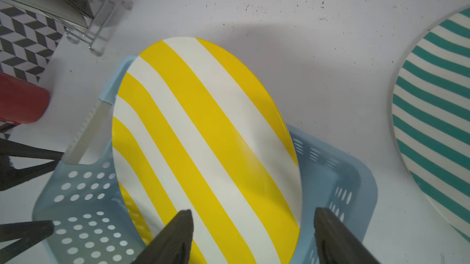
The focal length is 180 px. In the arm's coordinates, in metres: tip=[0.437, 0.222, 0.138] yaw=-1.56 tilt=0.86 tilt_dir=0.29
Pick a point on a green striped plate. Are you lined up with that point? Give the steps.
Green striped plate: at (445, 125)
Where the gripper would land, going straight down: (263, 203)
Gap right in the picture ≈ 0.174 m
Gap up in the picture ≈ 0.065 m
Picture right, in the arm's axes = (cos(yaw), sin(yaw)) = (cos(-1.56), sin(-1.56)) = (0.011, -1.000)
Picture up, in the arm's axes = (-sin(yaw), cos(yaw)) = (1.000, 0.011)
Move = gap right · picture right + gap up · picture up = 0.174 · (0.011, -1.000) + 0.065 · (1.000, 0.011) = (0.067, -0.173) m
Target = tip + move = (0.437, 0.222) + (0.067, -0.173) = (0.504, 0.049) m
Distance to move = √(0.067² + (-0.173)²) = 0.186 m
Lined up (within 0.02 m)? 0.186 ≥ 0.02, so no
